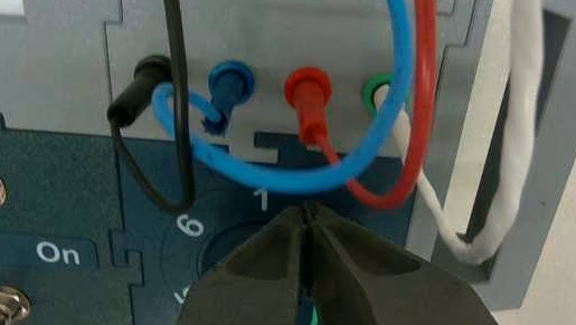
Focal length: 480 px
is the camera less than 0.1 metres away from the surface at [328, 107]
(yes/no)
no
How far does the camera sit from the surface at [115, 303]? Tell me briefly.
The surface at [115, 303] sits about 0.188 metres away.
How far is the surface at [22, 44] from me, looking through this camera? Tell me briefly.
I'd say 0.141 metres.
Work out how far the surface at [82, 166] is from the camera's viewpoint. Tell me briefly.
Close to 0.160 metres.
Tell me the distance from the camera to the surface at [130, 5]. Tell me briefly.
The camera is 0.134 metres from the surface at [130, 5].
